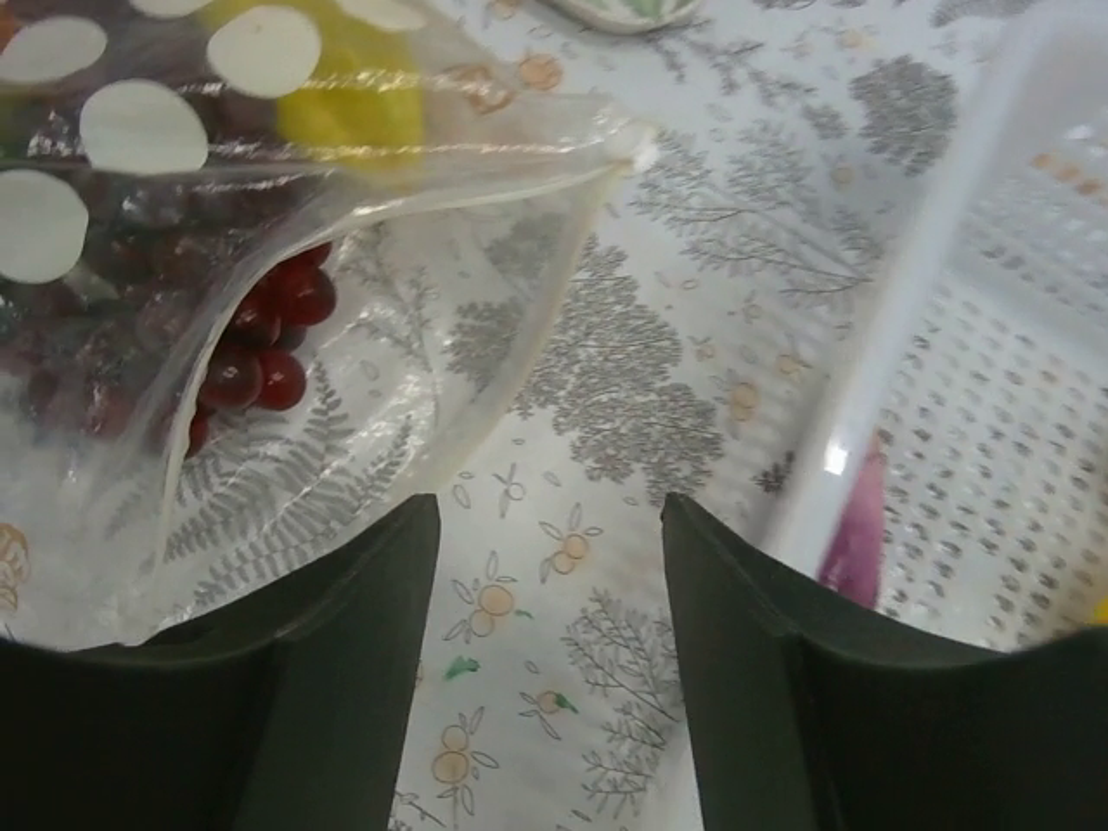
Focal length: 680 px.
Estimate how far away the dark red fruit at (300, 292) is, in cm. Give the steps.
Physical size ≈ 1.9 cm
Opposite edges: (274, 300), (332, 284)
Size in pixels = √((332 - 274)² + (300 - 284)²) = 60 px
Depth = focal length · physical size / size in pixels = 680 · 1.9 / 60 = 21.5 cm
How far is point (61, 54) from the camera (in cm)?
18.3
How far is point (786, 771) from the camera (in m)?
0.070
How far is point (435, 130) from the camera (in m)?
0.205
